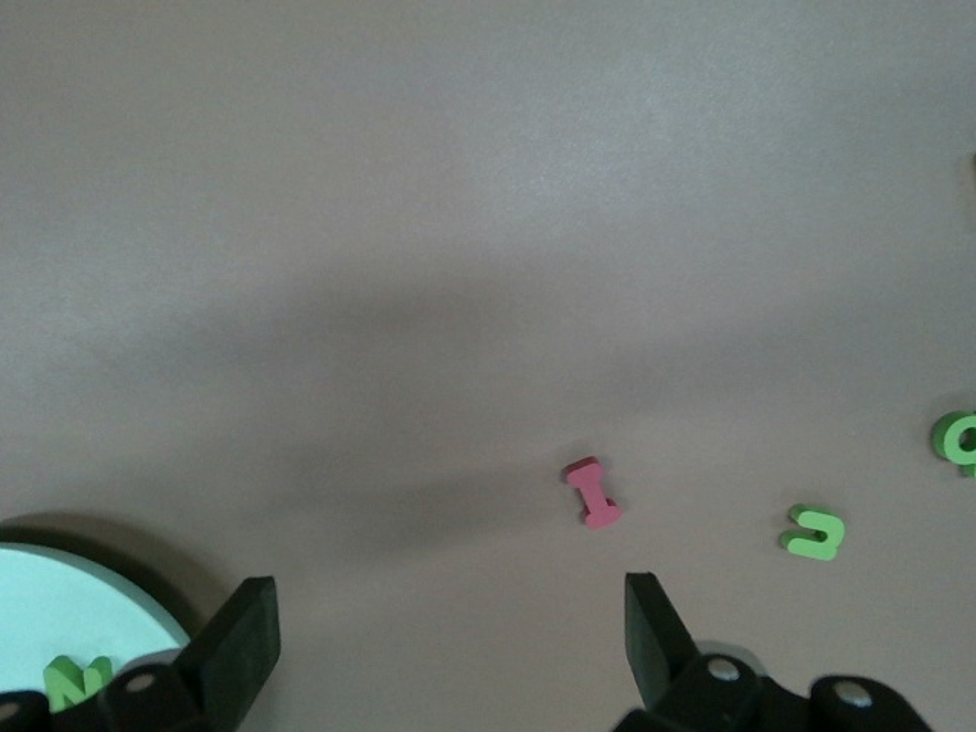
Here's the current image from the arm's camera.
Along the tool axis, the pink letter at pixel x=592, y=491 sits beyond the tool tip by 0.110 m.
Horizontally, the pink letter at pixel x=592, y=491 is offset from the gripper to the right.
